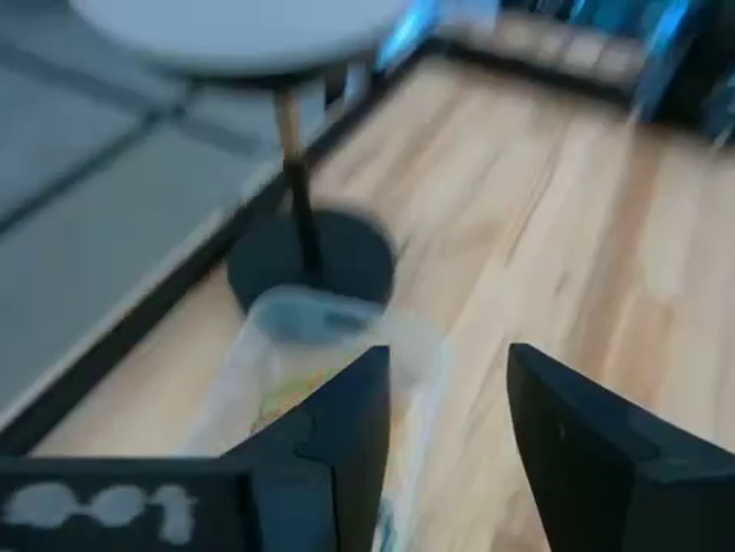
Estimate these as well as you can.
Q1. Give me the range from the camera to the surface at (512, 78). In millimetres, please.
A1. 692 mm

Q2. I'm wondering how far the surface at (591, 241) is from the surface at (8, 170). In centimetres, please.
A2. 222.0 cm

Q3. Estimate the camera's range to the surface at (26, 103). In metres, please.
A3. 2.285 m

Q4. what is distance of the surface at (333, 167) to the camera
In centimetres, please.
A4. 57.2 cm

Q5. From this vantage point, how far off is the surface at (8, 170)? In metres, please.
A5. 1.995 m

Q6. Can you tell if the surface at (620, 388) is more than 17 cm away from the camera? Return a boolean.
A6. true

